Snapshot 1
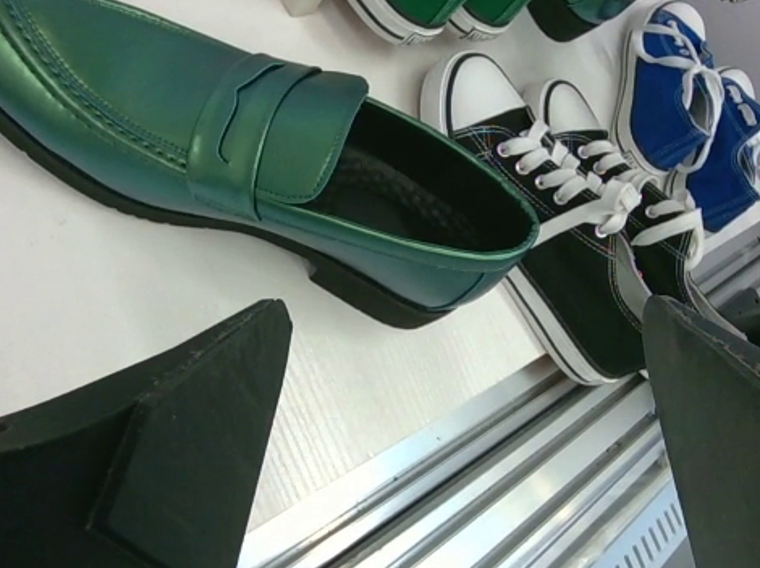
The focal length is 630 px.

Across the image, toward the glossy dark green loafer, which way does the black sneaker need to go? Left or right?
left

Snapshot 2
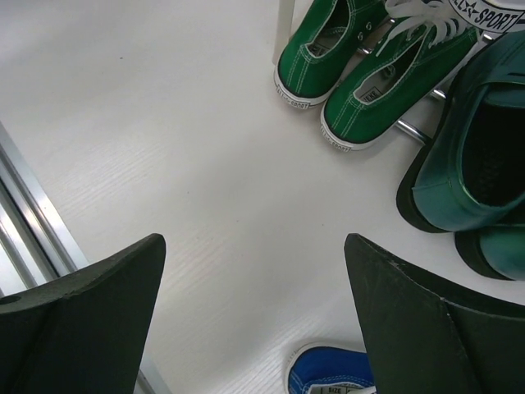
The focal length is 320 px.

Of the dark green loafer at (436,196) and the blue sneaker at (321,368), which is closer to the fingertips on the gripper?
the blue sneaker

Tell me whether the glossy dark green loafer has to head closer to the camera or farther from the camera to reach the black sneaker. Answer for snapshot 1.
farther

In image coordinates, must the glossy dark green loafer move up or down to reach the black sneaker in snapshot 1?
down

